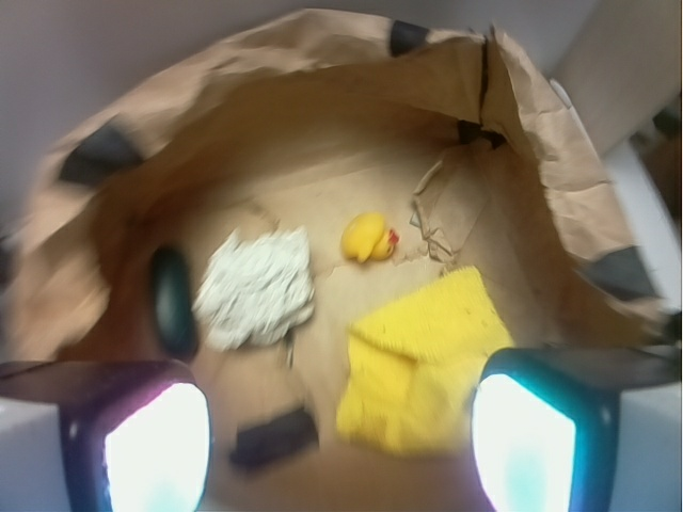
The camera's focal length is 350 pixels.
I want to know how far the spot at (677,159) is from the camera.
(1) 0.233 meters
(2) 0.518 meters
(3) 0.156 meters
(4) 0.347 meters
1

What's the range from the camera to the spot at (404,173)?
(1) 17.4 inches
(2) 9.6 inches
2

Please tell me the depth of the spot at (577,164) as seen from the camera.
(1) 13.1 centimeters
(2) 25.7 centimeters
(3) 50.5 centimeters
1

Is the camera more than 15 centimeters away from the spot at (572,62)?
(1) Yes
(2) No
1

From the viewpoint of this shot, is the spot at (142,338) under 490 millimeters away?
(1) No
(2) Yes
2

